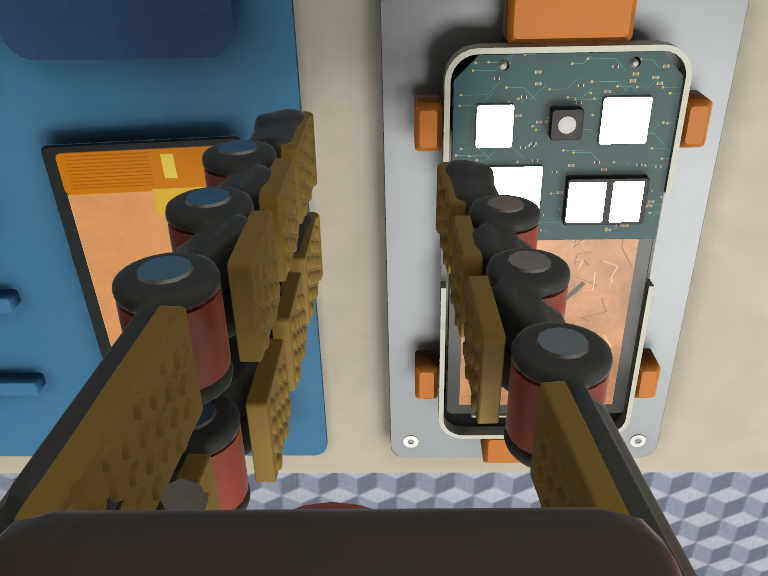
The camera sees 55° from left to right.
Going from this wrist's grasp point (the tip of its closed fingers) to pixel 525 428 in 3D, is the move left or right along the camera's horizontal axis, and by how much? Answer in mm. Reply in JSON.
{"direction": "right", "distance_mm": 23}

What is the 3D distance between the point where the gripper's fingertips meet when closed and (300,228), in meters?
0.02

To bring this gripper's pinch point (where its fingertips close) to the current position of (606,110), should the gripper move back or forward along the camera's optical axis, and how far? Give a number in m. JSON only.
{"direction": "forward", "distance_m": 0.040}

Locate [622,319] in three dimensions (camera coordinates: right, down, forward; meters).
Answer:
(0.079, 0.010, 0.245)

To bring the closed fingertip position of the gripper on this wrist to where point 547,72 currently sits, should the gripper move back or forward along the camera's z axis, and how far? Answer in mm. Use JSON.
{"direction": "forward", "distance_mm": 37}

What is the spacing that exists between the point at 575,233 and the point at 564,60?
5.3cm

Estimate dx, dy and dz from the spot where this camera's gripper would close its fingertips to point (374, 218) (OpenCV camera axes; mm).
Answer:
(-2, -11, 84)

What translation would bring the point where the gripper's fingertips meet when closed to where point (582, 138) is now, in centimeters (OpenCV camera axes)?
(5.9, -3.0, 4.6)

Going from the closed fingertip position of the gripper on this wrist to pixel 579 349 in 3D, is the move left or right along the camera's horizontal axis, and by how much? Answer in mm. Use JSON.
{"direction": "right", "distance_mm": 30}

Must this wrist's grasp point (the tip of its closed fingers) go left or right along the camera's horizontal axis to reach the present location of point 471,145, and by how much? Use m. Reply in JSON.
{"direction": "right", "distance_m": 0.027}

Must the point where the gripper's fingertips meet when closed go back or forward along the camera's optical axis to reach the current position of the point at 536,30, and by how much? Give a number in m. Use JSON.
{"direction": "forward", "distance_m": 0.031}

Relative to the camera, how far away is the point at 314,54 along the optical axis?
0.23 m

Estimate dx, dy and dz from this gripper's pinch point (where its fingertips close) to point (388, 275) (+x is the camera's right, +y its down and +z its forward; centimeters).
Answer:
(0.3, 0.9, 8.4)

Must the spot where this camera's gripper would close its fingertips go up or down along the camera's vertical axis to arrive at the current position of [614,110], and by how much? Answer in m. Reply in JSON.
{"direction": "up", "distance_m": 0.037}

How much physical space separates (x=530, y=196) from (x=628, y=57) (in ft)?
0.15

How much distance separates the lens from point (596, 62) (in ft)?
0.67

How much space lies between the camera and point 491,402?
0.12 meters

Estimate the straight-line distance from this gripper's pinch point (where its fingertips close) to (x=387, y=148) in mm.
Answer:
69

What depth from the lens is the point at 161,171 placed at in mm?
234

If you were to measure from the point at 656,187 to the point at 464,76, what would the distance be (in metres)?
0.07
